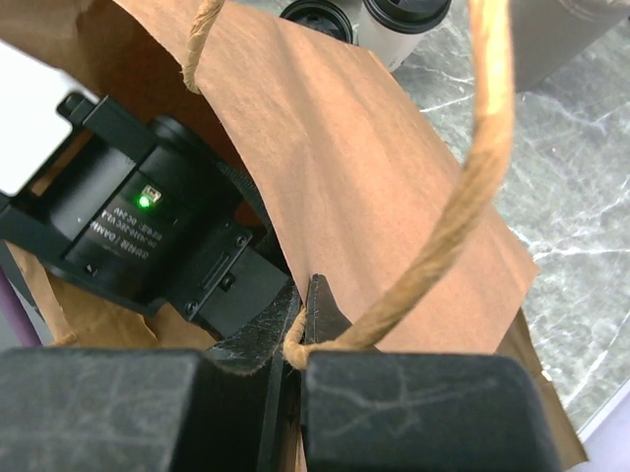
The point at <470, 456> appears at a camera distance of 29 millimetres.
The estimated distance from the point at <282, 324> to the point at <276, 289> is 79 millimetres.
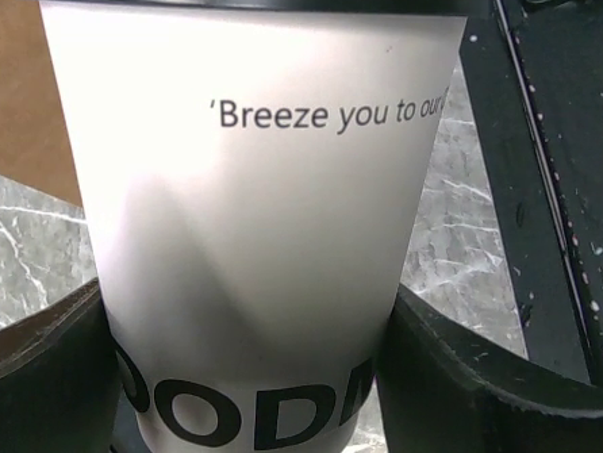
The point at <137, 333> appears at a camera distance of 102 millimetres.
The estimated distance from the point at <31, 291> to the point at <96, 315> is 367 millimetres.
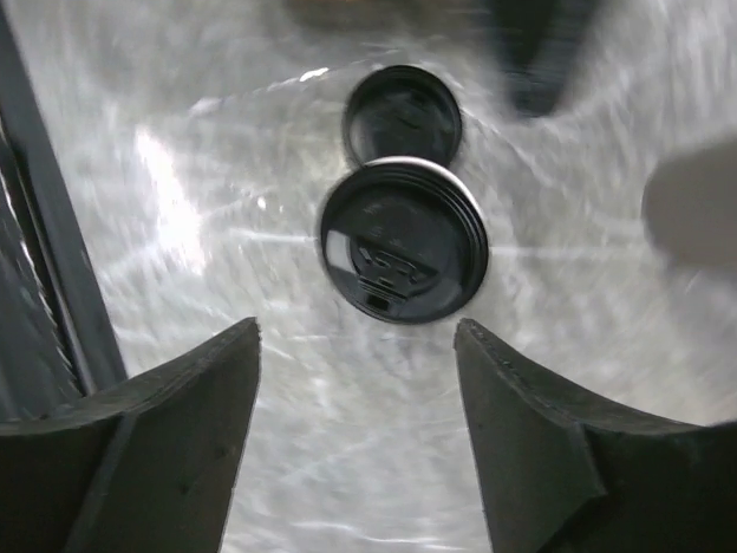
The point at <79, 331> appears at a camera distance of 344 millimetres.
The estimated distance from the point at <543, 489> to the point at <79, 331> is 363 millimetres.
